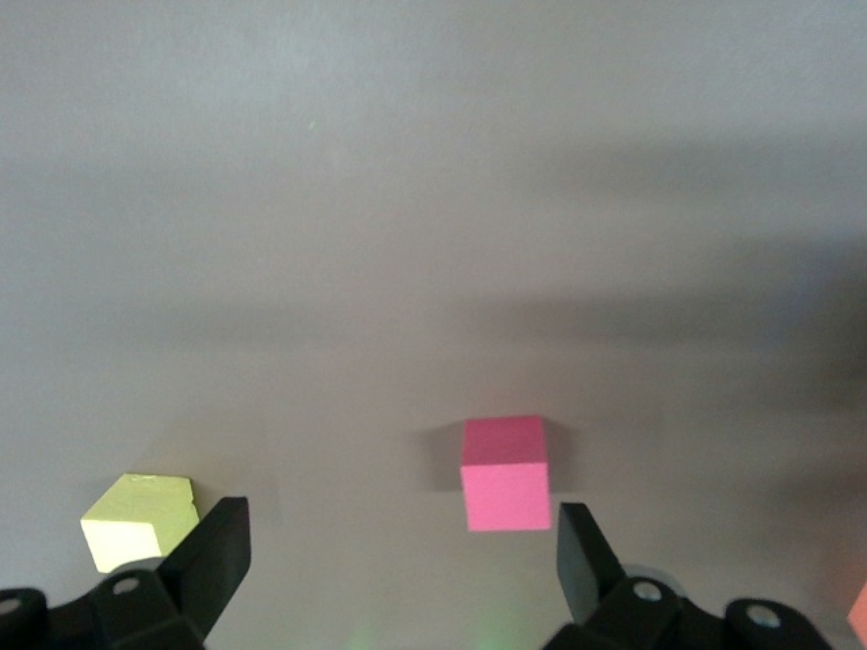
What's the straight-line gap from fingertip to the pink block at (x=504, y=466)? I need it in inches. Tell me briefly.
Something like 8.3 inches.
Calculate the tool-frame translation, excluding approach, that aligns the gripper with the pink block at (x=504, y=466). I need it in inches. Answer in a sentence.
Aligning the claw with the pink block at (x=504, y=466) in the gripper frame takes 2.2 inches to the right and 1.9 inches down.
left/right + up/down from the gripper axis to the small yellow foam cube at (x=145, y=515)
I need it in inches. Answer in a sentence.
To line the gripper up with the small yellow foam cube at (x=145, y=515) in its own frame, it should move 9.1 inches to the left and 4.4 inches down.
